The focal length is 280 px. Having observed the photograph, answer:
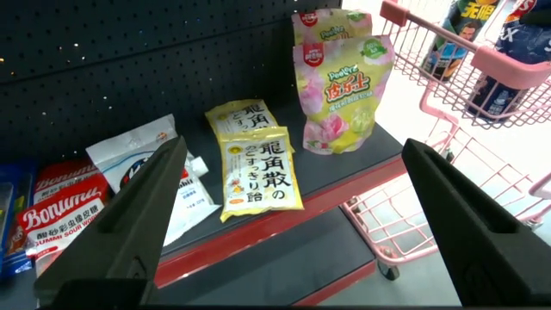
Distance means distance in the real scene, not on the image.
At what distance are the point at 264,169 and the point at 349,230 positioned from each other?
492 millimetres

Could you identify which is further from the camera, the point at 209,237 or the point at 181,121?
the point at 181,121

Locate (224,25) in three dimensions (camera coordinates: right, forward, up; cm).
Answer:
(-9.4, 51.9, 25.1)

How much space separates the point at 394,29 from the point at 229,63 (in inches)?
14.02

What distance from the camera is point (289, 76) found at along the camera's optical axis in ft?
2.162

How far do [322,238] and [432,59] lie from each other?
0.554m

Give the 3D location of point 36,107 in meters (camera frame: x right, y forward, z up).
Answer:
(-0.398, 0.469, 0.091)

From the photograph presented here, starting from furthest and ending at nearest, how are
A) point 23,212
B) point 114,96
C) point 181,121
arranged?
point 181,121
point 114,96
point 23,212

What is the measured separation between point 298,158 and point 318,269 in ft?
1.331

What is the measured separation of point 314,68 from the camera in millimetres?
456

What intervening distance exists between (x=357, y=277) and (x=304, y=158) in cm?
47.5

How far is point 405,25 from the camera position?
510 millimetres

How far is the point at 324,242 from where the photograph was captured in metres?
0.842

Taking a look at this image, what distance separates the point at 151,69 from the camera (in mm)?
513

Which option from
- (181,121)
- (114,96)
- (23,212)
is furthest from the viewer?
(181,121)

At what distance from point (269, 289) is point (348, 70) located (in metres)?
0.592

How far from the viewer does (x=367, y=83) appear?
0.480 metres

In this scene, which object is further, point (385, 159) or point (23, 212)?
point (385, 159)

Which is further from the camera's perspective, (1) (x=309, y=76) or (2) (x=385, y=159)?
(2) (x=385, y=159)

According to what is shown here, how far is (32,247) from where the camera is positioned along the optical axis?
0.402 metres

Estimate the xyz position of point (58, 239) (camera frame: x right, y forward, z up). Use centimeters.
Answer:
(-30.7, 39.9, -11.1)

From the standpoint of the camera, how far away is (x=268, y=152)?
20.43 inches

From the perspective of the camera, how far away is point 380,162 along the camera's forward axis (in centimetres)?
53.8
